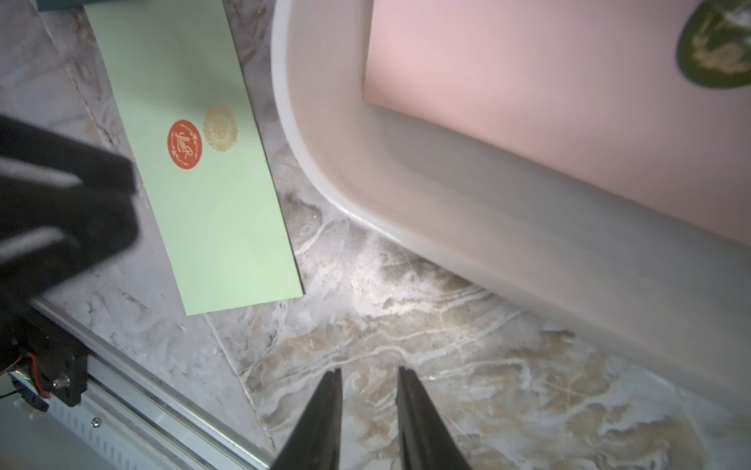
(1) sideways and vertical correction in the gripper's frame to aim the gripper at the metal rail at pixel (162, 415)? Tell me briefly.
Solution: Move 0.191m to the left and 0.159m down.
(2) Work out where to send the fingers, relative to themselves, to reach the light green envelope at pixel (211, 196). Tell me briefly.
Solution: It needs 0.111m to the left, 0.028m up and 0.110m forward.
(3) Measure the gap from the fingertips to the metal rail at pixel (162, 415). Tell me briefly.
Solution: 0.262m away.
